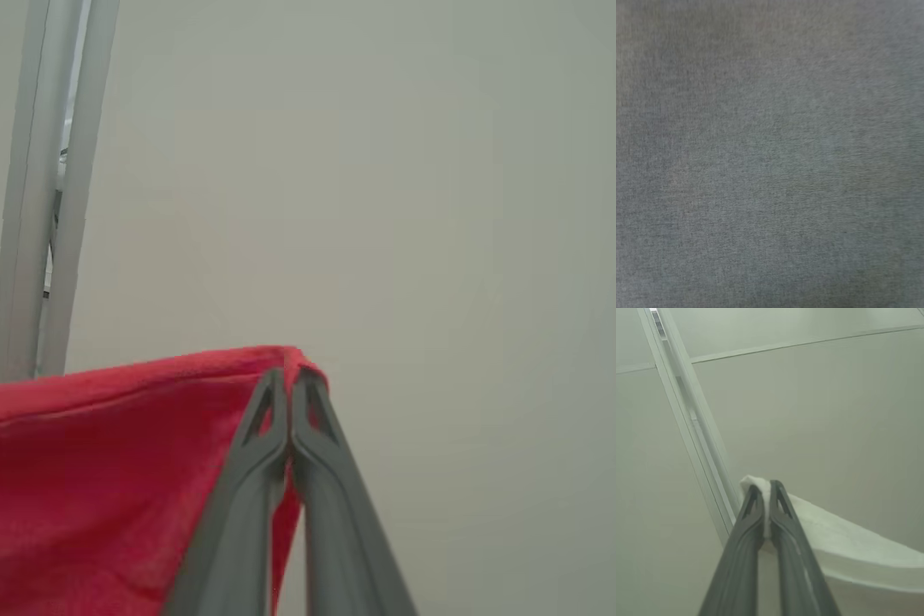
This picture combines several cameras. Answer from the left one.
Input: Where along the depth axis is the point at (615, 317), counting from the camera? Answer in m. Return JSON.
Output: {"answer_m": 0.352}
Input: Depth estimate for the point at (394, 191), please. Answer in m. Return JSON.
Output: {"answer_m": 0.362}
Input: Guess how far the point at (591, 198) is from the lens. Answer in m. Return JSON.
Output: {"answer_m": 0.350}
Input: How far into the scene is the point at (177, 176), counting from the camera? Answer in m. Return JSON.
Output: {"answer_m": 0.374}
Input: Can you estimate how far the point at (383, 439) is from the point at (550, 285)? Answer in m. Return JSON.
Output: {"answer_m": 0.191}
Input: Has the point at (414, 171) got more than 0.18m of space between it and the camera? Return JSON.
Output: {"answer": true}
